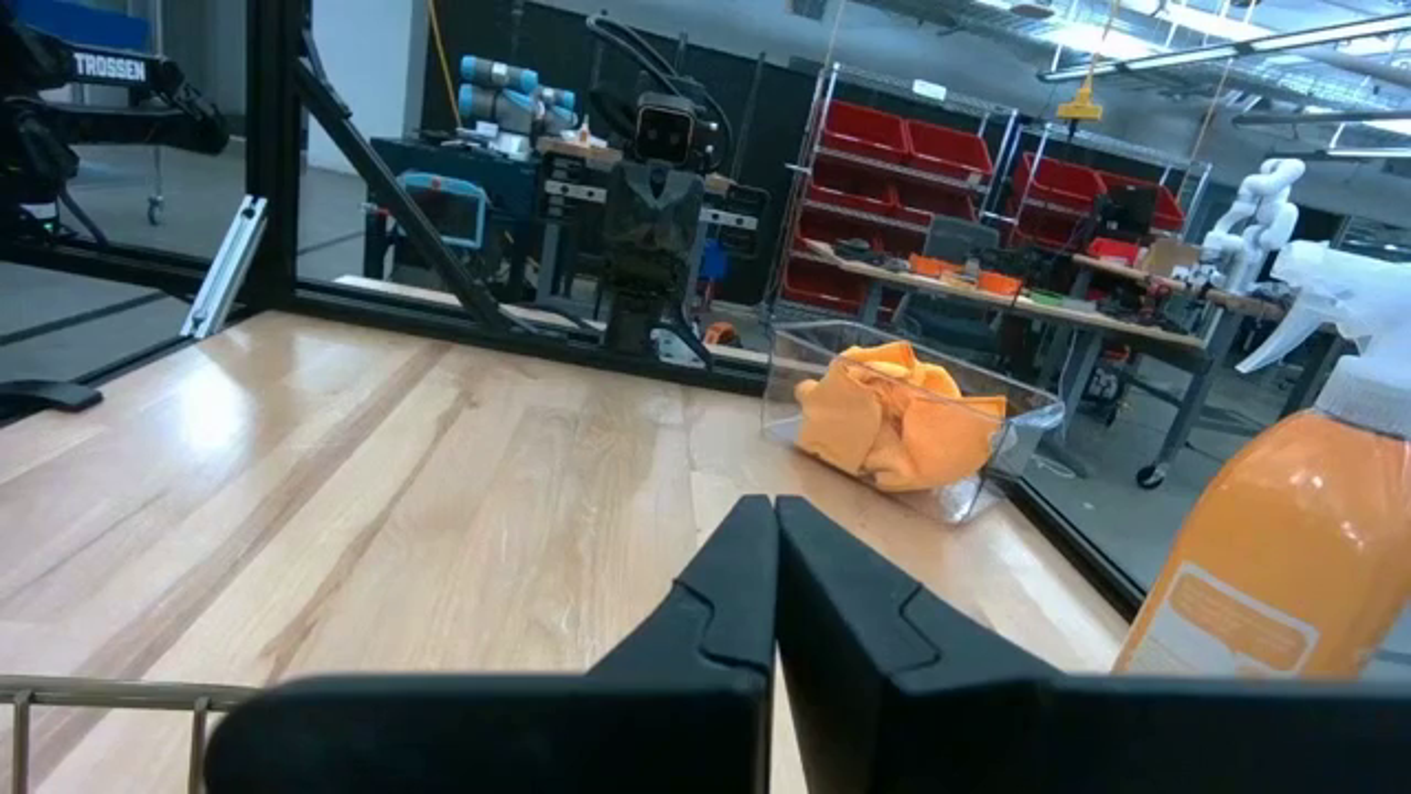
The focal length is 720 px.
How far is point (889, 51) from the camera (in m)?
4.542
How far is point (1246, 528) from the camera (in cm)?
28.8
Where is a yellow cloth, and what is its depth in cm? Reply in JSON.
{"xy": [894, 426], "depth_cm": 58.1}
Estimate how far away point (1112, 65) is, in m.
4.477
